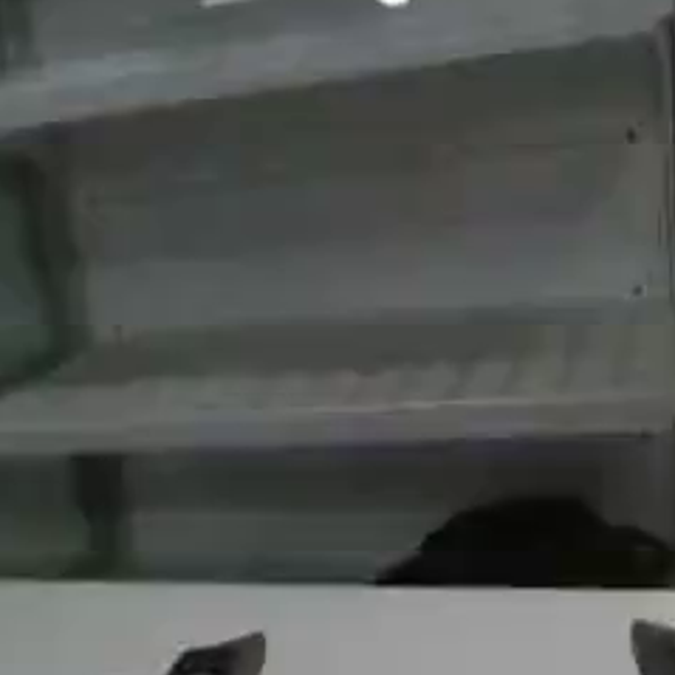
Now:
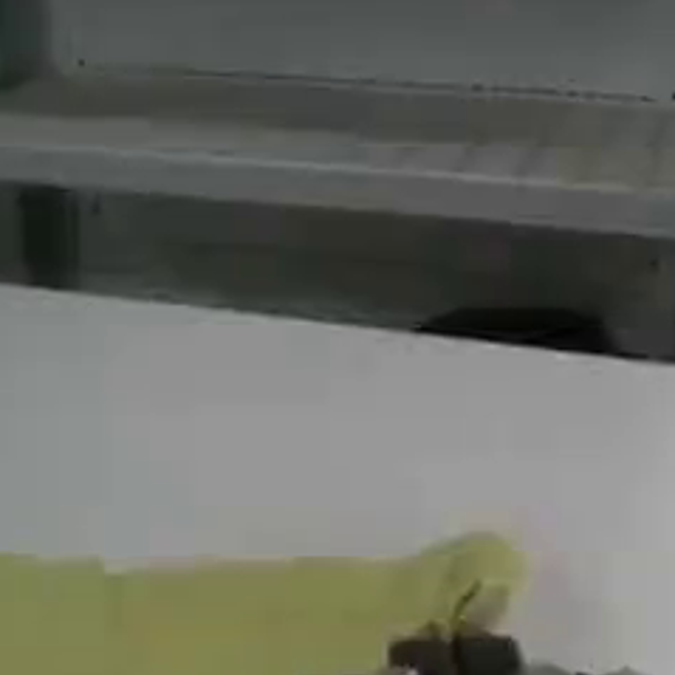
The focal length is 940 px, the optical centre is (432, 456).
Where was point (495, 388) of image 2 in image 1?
[474, 628]
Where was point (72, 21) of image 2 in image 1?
[107, 298]
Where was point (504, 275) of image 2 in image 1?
[510, 465]
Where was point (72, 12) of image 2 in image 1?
[106, 291]
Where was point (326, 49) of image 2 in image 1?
[327, 293]
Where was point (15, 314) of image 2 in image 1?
[96, 607]
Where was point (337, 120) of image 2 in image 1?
[343, 357]
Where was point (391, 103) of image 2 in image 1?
[388, 332]
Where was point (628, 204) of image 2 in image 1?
[600, 406]
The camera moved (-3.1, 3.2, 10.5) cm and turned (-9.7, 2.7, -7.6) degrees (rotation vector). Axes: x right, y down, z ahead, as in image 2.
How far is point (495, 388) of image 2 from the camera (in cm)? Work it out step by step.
Match in image 1: (474, 628)
Lens distortion: small
Without the rotation = (474, 628) rotated by (9.7, -2.7, 7.6) degrees = (417, 468)
Shift in y = 468 - 388 = 80 px
Pixels from centre = 468 - 456 = 12 px
Depth = (focal length * move down - pixels from centre * move ahead) / shift = (940 * 3.2 - 12 * 10.5) / 80 = (3008 - 126) / 80 = 2882 / 80 = 36.0 cm
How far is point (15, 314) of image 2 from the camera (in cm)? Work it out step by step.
Match in image 1: (96, 607)
Lens distortion: small
Without the rotation = (96, 607) rotated by (9.7, -2.7, 7.6) degrees = (42, 399)
Shift in y = 399 - 314 = 85 px
Pixels from centre = 399 - 456 = -57 px
Depth = (focal length * move down - pixels from centre * move ahead) / shift = (940 * 3.2 - (-57) * 10.5) / 85 = (3008 - (-598.5)) / 85 = 3606.5 / 85 = 42.4 cm
